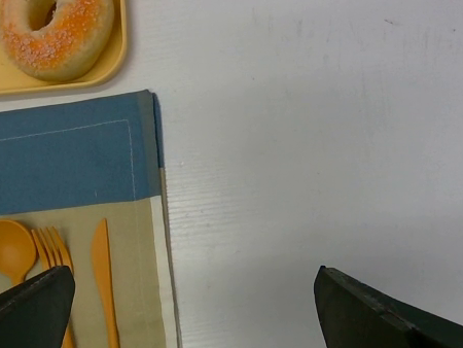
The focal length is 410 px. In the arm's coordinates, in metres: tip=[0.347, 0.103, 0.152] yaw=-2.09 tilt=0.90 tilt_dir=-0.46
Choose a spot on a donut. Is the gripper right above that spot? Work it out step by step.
Donut: at (56, 16)
Spot straight below the gripper: (208, 255)
Offset right in the picture ≈ -0.103 m
Offset up in the picture ≈ 0.167 m
Picture right, in the arm's axes = (cos(yaw), sin(yaw)) = (cos(-2.09), sin(-2.09)) = (-0.496, -0.868)
Picture up, in the arm's axes = (-sin(yaw), cos(yaw)) = (0.868, -0.496)
Move = offset right × picture right + offset up × picture up = -0.103 × (-0.496, -0.868) + 0.167 × (0.868, -0.496) = (0.196, 0.007) m
Target = tip + move = (0.347, 0.103) + (0.196, 0.007) = (0.543, 0.110) m
Length of the move = √(0.196² + 0.007²) = 0.196 m
Lined up (within 0.02 m)? 0.196 ≥ 0.02, so no
